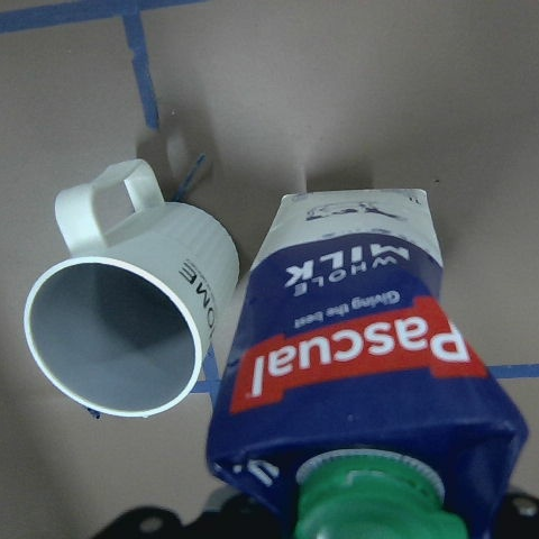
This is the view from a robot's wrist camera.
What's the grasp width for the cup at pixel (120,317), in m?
0.073 m
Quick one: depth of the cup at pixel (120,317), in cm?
30.0 cm
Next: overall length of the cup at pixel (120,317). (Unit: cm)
11.8 cm
